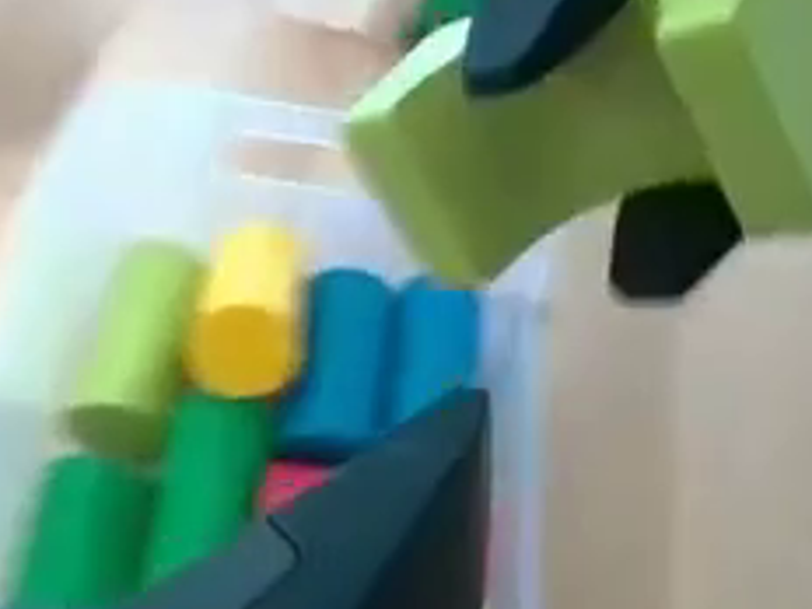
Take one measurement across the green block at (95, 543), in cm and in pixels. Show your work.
Actual size ≈ 2.8 cm
Edge pixels: (32, 528), (140, 555)
Size in the image = √((140 - 32)² + (555 - 528)²) = 111 px
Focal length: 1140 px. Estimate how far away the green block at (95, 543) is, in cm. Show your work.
Depth = focal length · actual size / size in the image = 1140 · 2.8 / 111 = 28.8 cm
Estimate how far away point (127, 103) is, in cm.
42.2
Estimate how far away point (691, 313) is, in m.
0.419
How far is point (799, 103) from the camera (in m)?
0.124
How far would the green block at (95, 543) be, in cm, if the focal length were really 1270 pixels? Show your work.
Depth = focal length · actual size / size in the image = 1270 · 2.8 / 111 = 32.0 cm
